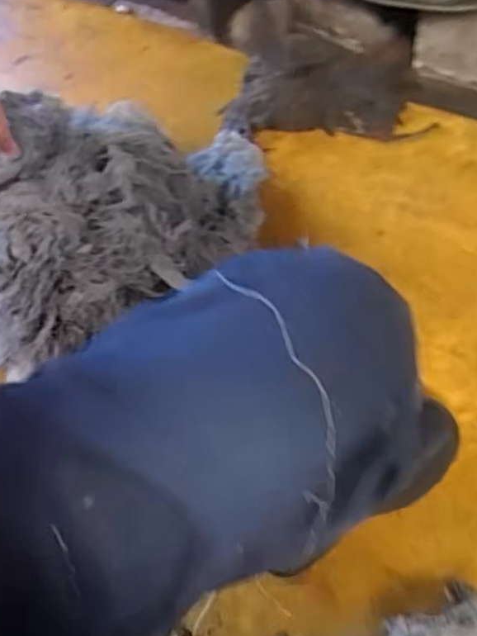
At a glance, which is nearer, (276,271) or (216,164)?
(276,271)

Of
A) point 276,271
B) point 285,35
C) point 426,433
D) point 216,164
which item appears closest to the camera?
point 276,271

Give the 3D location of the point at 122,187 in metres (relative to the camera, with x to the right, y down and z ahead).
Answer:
(-0.140, -0.159, 0.757)

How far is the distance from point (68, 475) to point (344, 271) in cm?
17.0

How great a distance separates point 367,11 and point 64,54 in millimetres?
596

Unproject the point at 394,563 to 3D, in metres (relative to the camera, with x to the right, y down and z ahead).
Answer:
(0.174, 0.267, 0.718)

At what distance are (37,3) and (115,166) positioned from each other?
0.769 meters

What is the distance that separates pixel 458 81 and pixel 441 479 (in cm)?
66.3

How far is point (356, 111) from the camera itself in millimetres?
1013

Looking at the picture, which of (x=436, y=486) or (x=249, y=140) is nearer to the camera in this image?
(x=436, y=486)

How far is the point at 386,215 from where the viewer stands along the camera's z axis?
92.2 centimetres

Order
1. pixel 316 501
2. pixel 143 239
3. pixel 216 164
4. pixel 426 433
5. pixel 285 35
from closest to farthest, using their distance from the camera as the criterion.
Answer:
pixel 316 501 < pixel 426 433 < pixel 143 239 < pixel 216 164 < pixel 285 35

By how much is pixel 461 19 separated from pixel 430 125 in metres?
0.170

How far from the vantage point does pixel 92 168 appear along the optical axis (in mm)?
756

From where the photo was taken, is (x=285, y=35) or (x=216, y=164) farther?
(x=285, y=35)

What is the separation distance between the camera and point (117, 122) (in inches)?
32.45

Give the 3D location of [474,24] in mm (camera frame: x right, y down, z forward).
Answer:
(370, -460, 907)

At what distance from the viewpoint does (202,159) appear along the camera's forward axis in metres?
0.993

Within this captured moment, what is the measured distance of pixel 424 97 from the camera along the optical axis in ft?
3.274

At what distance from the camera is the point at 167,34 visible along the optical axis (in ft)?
3.937

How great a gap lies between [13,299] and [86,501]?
0.484 metres

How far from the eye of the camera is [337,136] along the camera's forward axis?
101.6cm

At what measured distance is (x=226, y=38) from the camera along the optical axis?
4.013ft
